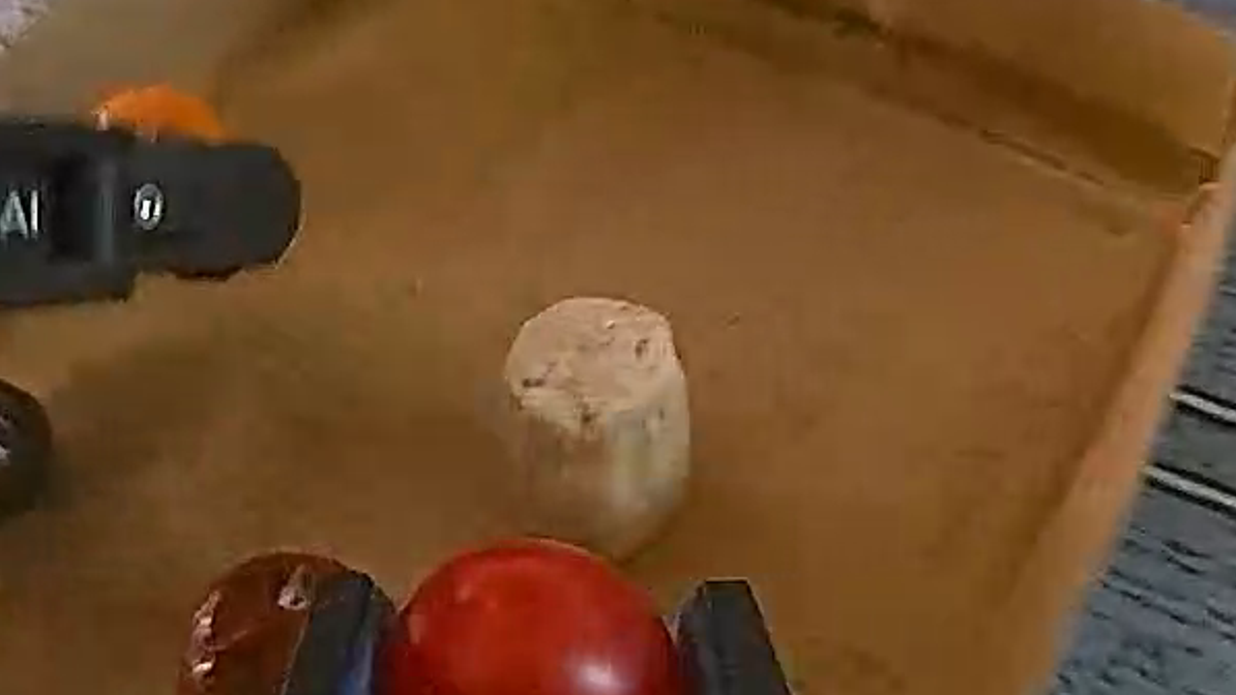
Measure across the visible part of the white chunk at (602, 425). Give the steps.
Physical size: about 2.4 cm
Opposite edges: (506, 431), (690, 421)
Apparent size = sqrt((690 - 506)^2 + (431 - 421)^2) = 184 px
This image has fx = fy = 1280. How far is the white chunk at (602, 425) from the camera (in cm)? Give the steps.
Distance from the camera = focal length * physical size / apparent size = 1280 * 2.4 / 184 = 16.7 cm
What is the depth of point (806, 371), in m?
0.195
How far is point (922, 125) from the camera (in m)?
0.225
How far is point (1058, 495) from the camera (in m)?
0.174
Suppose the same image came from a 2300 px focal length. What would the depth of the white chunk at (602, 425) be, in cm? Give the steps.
Distance from the camera = focal length * physical size / apparent size = 2300 * 2.4 / 184 = 30.0 cm
